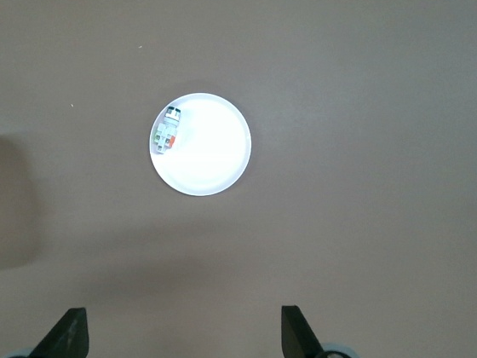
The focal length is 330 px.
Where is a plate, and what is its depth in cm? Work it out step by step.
Position in the image: (207, 158)
Opposite edges: (200, 93), (200, 195)
Span in the image = 195 - 93 = 102 px
Real span ≈ 18.7 cm
Distance = focal length * real span / span in the image = 330 * 18.7 / 102 = 60.5 cm
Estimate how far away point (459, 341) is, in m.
0.628
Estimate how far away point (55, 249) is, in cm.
64.0
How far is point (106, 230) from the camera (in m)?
0.634
